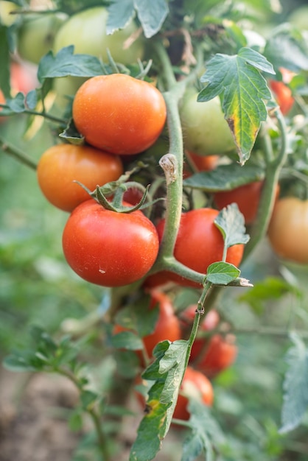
the tomato leaf at (239, 94) broader than 0.03 m
Write 1 for yes and 0 for no. 1
the red tomato at (109, 244) broader than 0.03 m
Write 1 for yes and 0 for no. 1
Need depth of the green stem at (268, 190) from the camera. Answer in metres. Roughly is fine. Just the number. 0.61
How wide is the green stem at (268, 190) where the fingers would close on it? Answer in metres. Roughly is fine. Just the number. 0.01
What is the length of the green tomato at (98, 37) at its widest or tallest, whichever is longer? Answer in metres. Roughly is fine. Just the number. 0.07
camera to the green tomato at (98, 37) distance pls
Answer in metres. Roughly is fine. Just the number. 0.61
